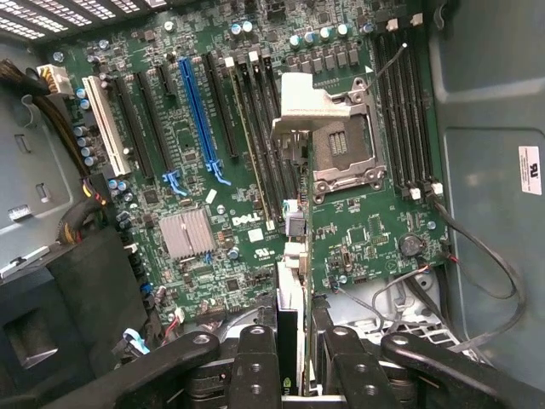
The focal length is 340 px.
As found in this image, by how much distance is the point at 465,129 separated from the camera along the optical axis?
0.874ft

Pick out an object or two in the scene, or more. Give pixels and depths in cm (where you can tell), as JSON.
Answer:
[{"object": "gpu", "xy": [288, 327]}, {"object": "green motherboard", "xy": [366, 230], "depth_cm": 32.8}, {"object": "open processor socket", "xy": [341, 144], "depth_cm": 30.5}]

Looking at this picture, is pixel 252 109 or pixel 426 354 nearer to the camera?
pixel 426 354

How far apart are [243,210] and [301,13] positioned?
0.180m

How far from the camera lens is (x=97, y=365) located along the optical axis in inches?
9.20

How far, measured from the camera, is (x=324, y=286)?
342 millimetres

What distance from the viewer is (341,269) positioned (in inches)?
13.29

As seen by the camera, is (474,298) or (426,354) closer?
(426,354)

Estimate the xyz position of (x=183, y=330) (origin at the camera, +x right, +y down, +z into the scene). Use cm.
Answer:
(-9.3, 12.8, 35.2)

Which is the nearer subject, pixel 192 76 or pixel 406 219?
pixel 192 76

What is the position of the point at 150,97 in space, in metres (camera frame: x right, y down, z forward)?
(-0.107, -0.098, 0.294)

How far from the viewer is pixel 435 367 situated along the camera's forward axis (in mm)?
90

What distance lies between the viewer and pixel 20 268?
214 mm

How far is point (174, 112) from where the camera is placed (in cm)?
30.0

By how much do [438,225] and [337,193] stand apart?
0.348 ft

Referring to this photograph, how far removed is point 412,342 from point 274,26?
0.270m

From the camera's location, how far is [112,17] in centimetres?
26.9

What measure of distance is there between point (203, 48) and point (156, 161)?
4.26 inches
